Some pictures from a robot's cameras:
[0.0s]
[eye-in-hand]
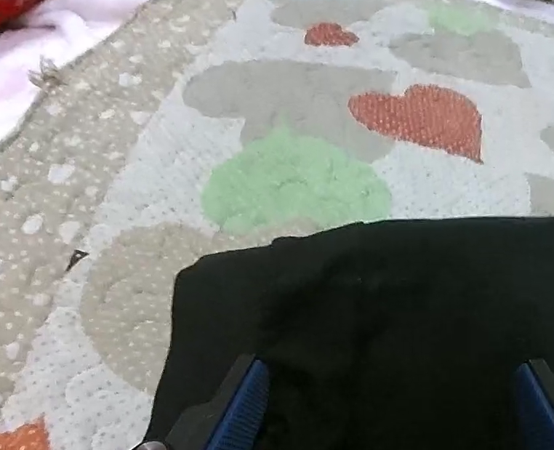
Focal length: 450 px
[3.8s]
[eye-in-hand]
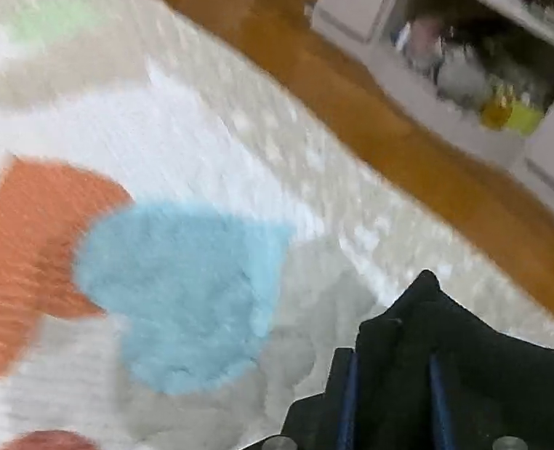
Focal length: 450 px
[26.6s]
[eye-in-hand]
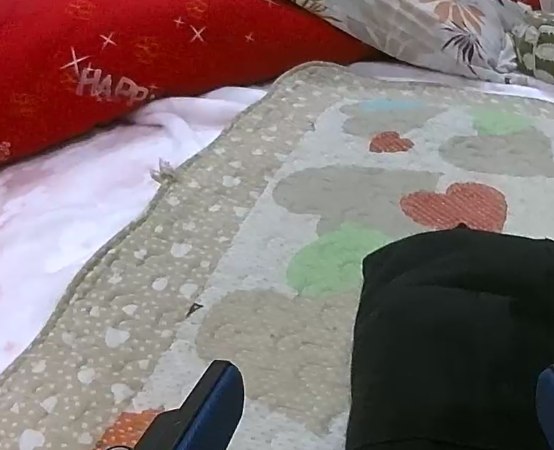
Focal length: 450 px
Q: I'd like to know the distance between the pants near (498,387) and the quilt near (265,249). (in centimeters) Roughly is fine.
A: 22 cm
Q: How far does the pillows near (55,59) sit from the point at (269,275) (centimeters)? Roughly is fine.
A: 46 cm
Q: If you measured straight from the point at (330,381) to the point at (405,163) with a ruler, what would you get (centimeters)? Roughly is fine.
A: 26 cm
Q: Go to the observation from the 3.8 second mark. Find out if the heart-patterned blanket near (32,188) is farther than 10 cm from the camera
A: Yes
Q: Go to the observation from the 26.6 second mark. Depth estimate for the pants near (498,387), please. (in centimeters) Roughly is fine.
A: 15 cm
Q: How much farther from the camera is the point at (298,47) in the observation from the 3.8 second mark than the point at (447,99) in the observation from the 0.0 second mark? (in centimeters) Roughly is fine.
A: 121 cm
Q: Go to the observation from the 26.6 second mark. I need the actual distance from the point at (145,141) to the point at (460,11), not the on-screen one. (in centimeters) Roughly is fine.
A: 53 cm
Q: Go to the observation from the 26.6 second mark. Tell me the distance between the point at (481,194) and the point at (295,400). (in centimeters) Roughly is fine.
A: 25 cm
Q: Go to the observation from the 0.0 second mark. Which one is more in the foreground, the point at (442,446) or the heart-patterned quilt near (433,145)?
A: The point at (442,446)
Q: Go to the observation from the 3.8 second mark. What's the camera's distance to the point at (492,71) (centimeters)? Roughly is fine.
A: 118 cm
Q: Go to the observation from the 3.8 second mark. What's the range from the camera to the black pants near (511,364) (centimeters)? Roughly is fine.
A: 11 cm
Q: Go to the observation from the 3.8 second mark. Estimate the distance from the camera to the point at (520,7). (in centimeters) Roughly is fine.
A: 96 cm
